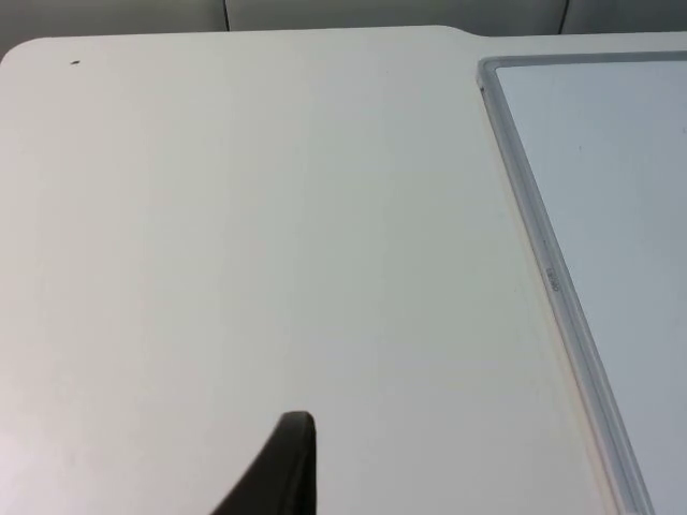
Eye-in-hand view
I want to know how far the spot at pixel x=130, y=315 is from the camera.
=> Its depth is about 18.7 inches.
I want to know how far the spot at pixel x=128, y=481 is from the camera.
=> Its depth is about 15.5 inches.
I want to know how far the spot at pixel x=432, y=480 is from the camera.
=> Its depth is about 15.6 inches.
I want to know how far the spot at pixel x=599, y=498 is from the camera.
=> Its depth is about 15.3 inches.
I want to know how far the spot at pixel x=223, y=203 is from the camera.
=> Its depth is about 21.7 inches.
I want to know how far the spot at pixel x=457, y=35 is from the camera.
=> Its depth is about 28.6 inches.
